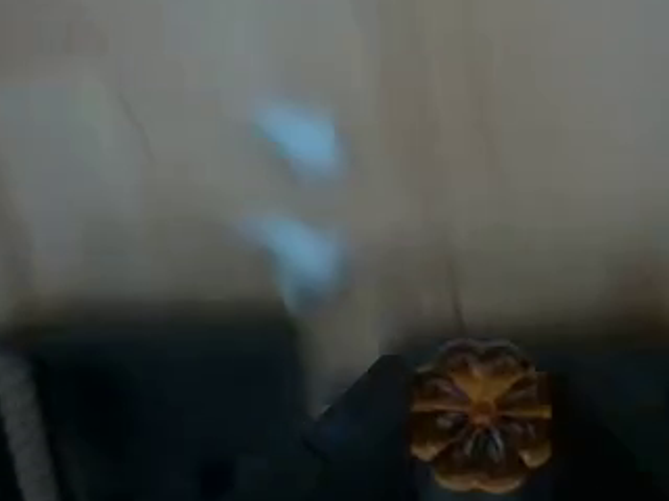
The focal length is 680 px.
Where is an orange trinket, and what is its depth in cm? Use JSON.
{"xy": [477, 416], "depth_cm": 10.2}
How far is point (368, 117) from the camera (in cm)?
19.4
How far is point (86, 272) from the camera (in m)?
0.21
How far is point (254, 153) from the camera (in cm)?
19.9
